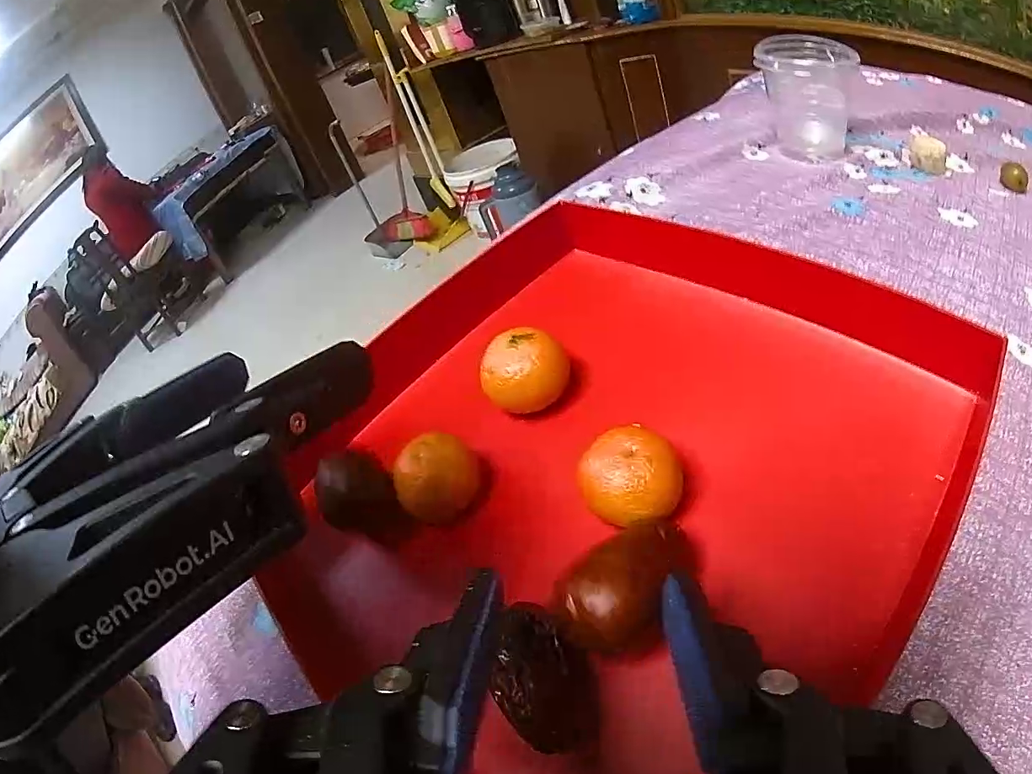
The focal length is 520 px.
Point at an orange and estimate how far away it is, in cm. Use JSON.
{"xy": [631, 476], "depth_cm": 15.4}
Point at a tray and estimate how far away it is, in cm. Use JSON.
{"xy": [823, 408], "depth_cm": 18.0}
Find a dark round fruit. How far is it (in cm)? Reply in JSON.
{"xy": [542, 689], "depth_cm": 12.4}
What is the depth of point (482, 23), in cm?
115.9
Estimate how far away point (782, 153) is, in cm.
31.3
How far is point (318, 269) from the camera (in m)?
2.26
